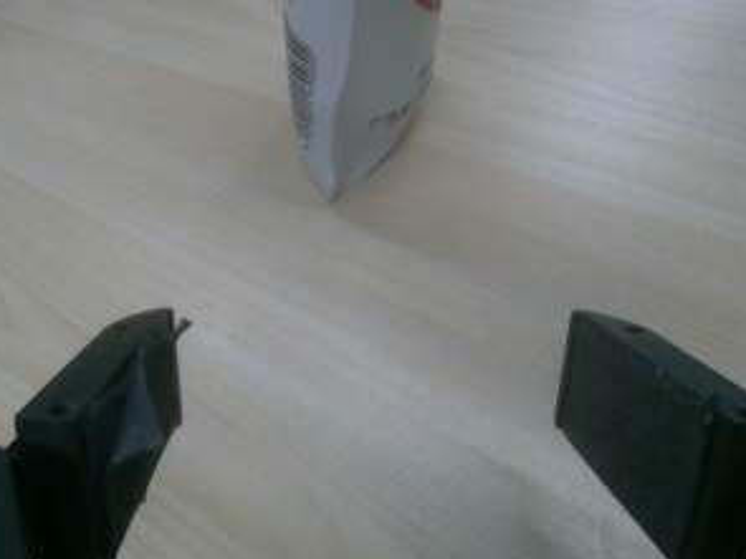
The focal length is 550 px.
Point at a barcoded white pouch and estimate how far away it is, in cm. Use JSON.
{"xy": [357, 77], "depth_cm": 15.5}
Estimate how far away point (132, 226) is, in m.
0.198
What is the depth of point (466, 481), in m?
0.131
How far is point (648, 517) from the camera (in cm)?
7.8
